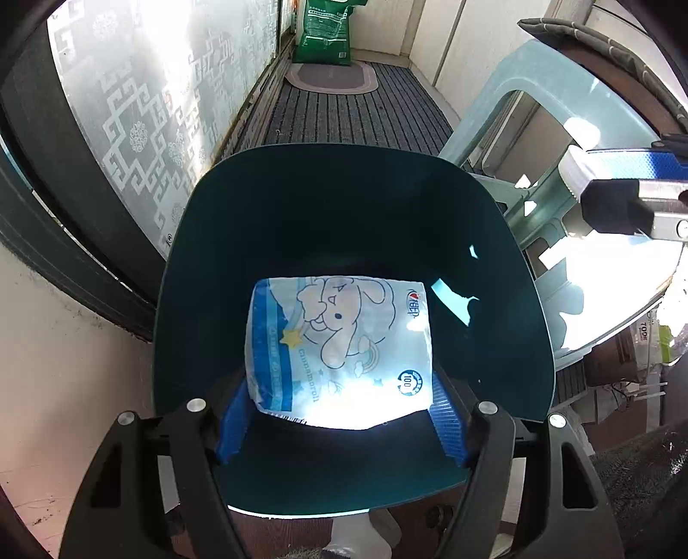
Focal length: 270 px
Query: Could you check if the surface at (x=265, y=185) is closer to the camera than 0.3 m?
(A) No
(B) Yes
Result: B
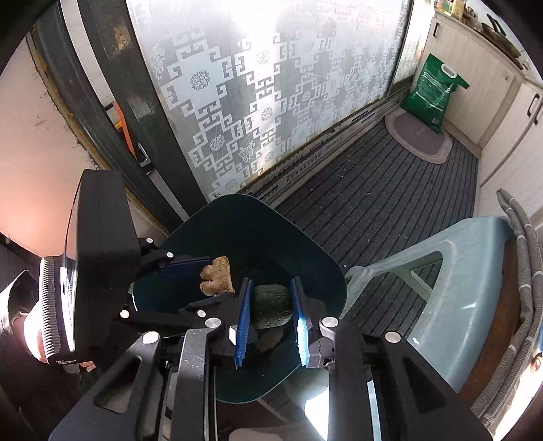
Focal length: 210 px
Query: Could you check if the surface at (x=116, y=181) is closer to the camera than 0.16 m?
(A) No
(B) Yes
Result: B
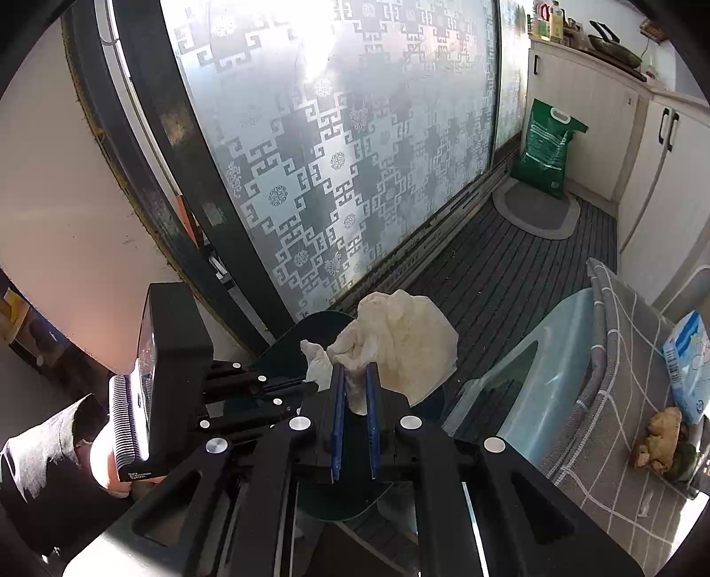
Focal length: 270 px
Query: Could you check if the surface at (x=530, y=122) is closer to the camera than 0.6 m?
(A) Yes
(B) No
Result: B
